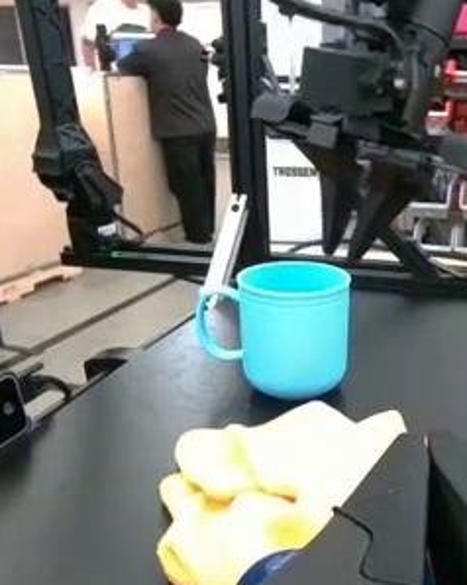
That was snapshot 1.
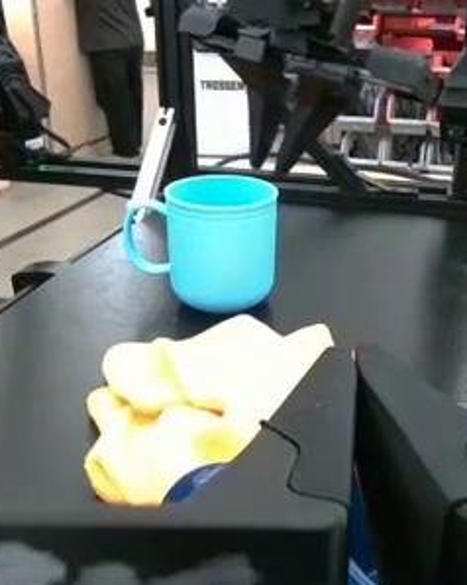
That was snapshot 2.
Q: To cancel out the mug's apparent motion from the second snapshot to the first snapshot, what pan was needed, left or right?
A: right
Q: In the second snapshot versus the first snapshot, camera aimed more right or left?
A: right
